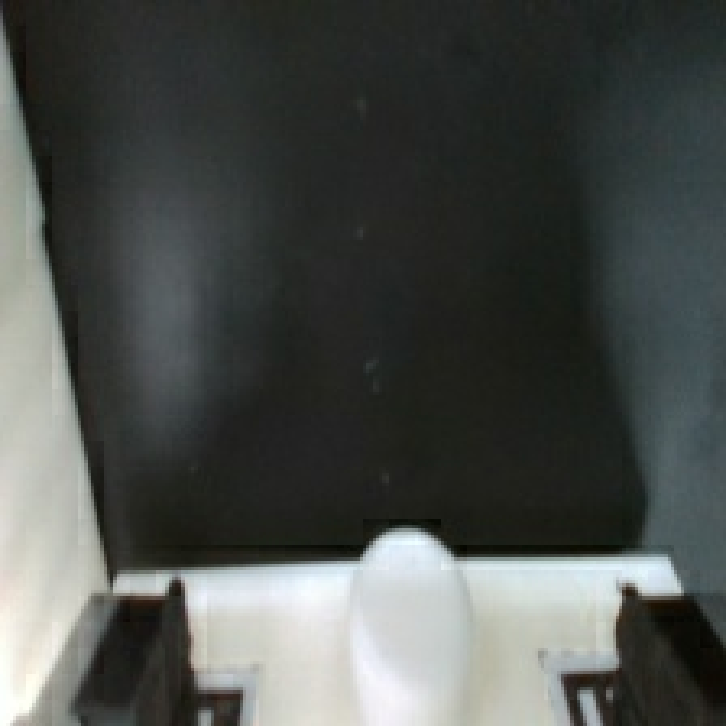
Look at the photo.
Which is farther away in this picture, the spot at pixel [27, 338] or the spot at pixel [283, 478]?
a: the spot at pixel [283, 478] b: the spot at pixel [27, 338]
a

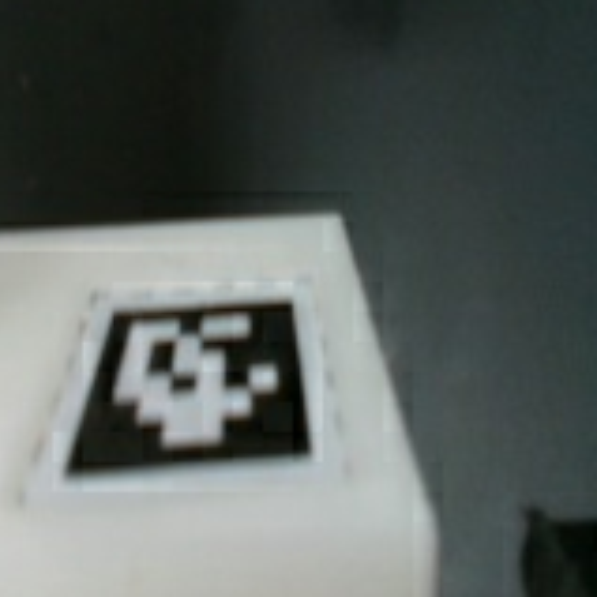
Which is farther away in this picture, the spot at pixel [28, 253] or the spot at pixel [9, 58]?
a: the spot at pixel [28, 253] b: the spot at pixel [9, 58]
b

